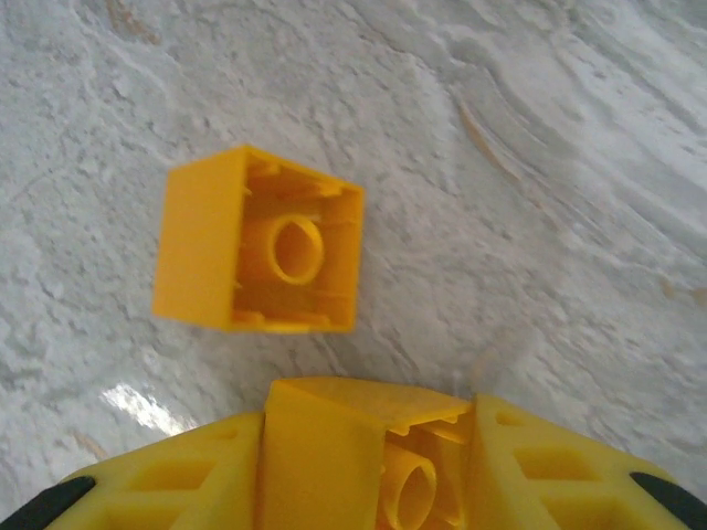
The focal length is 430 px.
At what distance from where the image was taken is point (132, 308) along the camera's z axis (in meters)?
0.101

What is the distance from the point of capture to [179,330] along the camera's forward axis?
3.97 inches

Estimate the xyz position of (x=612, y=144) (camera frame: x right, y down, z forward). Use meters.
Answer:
(0.063, -0.030, 0.104)

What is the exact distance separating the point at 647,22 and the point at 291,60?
3.50 inches

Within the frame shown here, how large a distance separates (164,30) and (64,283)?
6.7cm

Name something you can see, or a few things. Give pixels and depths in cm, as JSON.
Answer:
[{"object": "held brick", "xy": [376, 465], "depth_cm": 6.7}, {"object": "loose brick", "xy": [260, 236], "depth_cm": 8.0}]

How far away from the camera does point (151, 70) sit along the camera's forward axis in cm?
10.6

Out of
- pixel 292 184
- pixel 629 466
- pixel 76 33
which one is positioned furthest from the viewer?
pixel 76 33

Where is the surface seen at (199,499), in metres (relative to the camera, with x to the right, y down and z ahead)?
(-0.021, 0.032, 0.058)

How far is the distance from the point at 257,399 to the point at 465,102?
8.6 cm

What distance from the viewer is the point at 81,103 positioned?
0.105m

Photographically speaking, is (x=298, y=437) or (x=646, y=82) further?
(x=646, y=82)

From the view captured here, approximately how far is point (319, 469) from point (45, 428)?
71mm

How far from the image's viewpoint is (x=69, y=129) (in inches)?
4.13

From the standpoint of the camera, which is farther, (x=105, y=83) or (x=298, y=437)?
(x=105, y=83)

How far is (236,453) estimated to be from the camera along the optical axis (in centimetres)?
7.0

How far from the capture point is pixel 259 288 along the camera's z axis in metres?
0.087

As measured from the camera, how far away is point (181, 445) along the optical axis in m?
0.074
